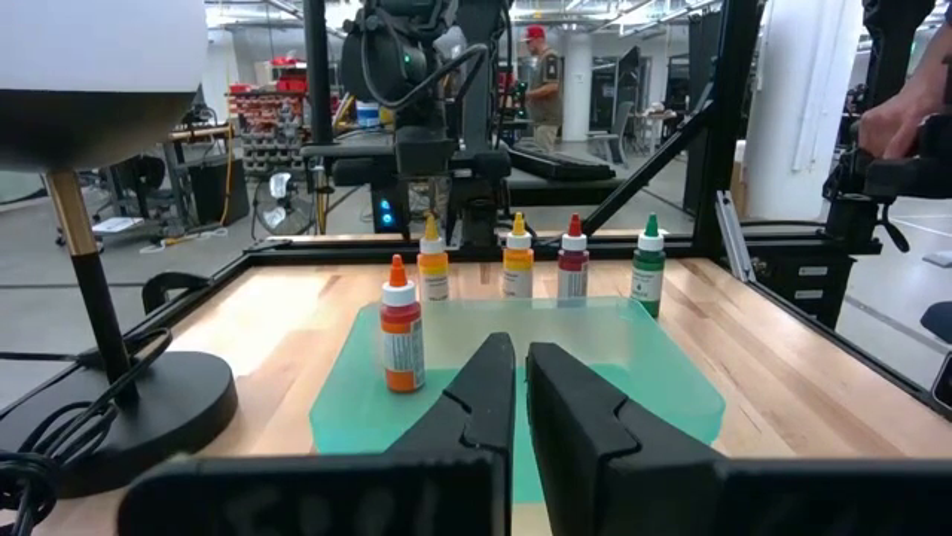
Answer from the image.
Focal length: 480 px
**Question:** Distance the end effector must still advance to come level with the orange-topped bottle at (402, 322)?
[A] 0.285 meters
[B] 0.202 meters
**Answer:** A

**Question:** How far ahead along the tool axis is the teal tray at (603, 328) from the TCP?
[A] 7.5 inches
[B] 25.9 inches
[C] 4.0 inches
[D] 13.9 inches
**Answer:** D

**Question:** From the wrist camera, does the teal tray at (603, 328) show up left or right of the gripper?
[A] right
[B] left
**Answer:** A

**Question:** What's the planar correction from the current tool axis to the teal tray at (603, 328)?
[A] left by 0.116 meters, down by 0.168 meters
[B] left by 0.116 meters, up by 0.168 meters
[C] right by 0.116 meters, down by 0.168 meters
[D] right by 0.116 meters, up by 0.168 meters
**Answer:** C

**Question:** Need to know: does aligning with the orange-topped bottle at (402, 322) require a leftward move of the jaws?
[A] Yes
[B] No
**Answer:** A

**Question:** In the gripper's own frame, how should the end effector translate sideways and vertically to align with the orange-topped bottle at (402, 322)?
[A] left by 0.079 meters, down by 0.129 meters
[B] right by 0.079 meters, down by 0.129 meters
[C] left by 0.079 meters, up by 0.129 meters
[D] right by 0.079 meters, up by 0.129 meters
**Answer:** A

